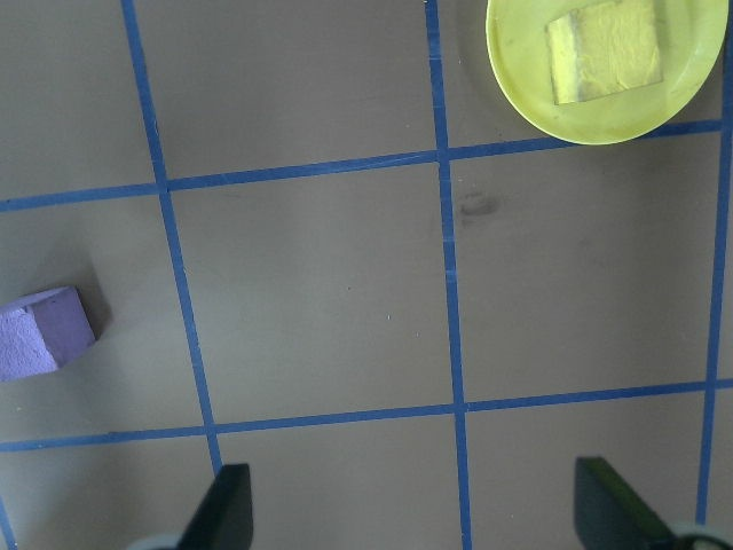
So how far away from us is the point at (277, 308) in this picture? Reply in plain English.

Roughly 19.3 in from the viewpoint.

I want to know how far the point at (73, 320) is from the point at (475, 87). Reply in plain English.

Somewhere around 15.9 in.

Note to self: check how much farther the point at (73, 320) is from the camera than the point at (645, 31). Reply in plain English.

Estimated 4.3 in.

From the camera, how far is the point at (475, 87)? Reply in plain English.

Looks like 17.1 in.

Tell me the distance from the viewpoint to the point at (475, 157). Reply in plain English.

About 17.7 in from the camera.

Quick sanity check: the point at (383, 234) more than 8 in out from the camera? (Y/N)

Y

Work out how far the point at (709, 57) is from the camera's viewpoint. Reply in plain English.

About 16.3 in from the camera.

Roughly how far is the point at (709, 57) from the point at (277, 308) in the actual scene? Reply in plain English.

About 16.2 in.

